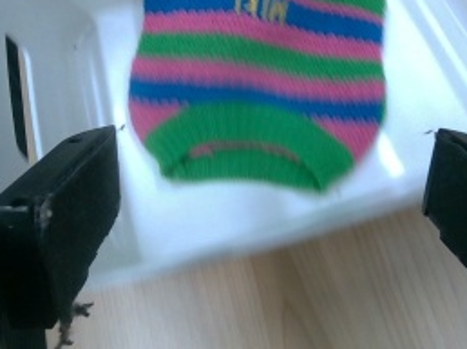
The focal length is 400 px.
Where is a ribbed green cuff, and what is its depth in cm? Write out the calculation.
Location: (263, 127)
Endpoints: (149, 137), (348, 151)
Apparent span = sqrt((348 - 149)^2 + (151 - 137)^2) = 199 px
Real span ≈ 11.8 cm
Depth = focal length * real span / apparent span = 400 * 11.8 / 199 = 23.7 cm
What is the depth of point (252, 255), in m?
0.217
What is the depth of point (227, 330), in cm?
20.5
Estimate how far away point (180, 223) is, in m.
0.228
